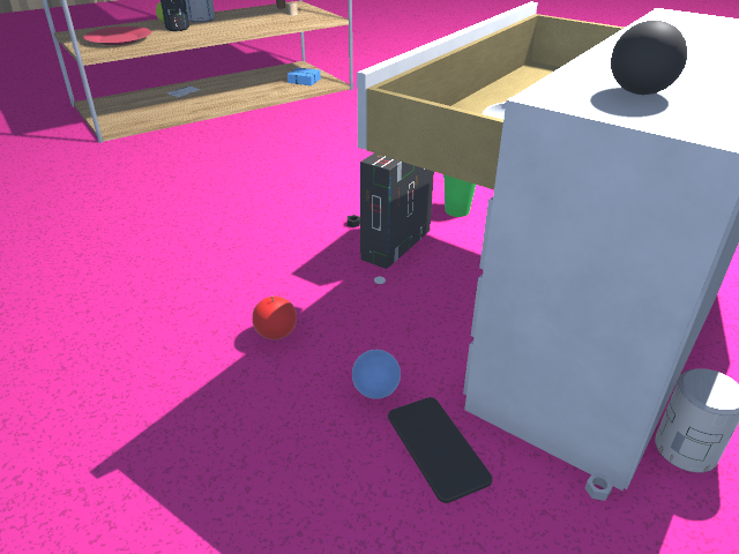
From the camera, how far is the ball near column 649, row 57?
Answer: 55.7 centimeters
What's the straight distance from the can near column 699, row 420 over to the spot at pixel column 112, row 274?
Answer: 93.2 centimeters
what is distance of the box near column 393, row 208 to the camera
Answer: 104.8 centimeters
